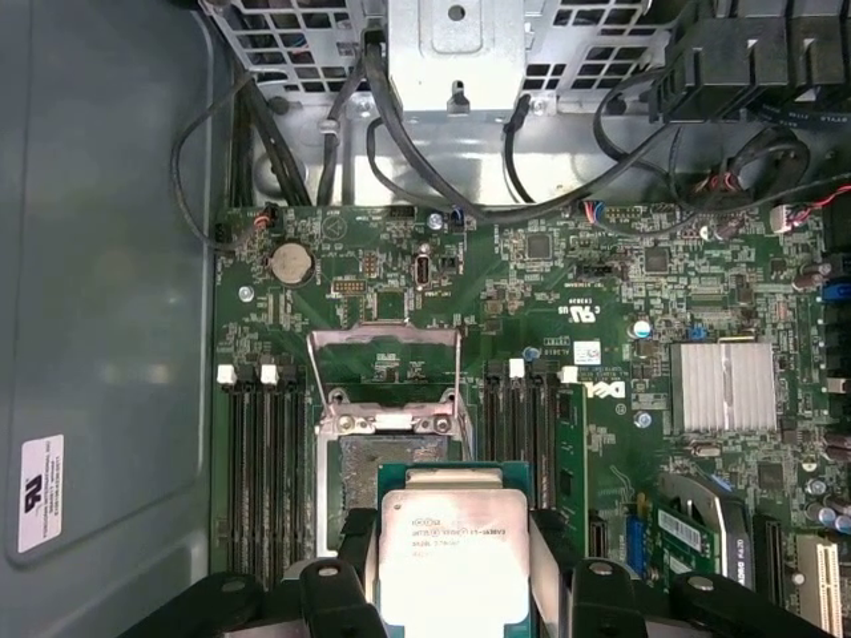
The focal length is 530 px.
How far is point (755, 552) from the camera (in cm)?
24.9
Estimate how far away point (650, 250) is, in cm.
26.1
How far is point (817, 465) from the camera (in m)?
0.25
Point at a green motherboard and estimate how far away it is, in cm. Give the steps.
Pixel: (568, 313)
Edge pixels: (214, 394), (823, 394)
Span in the image = 823 − 214 = 609 px
True span ≈ 29.7 cm
Depth = focal length × true span / span in the image = 530 × 29.7 / 609 = 25.8 cm
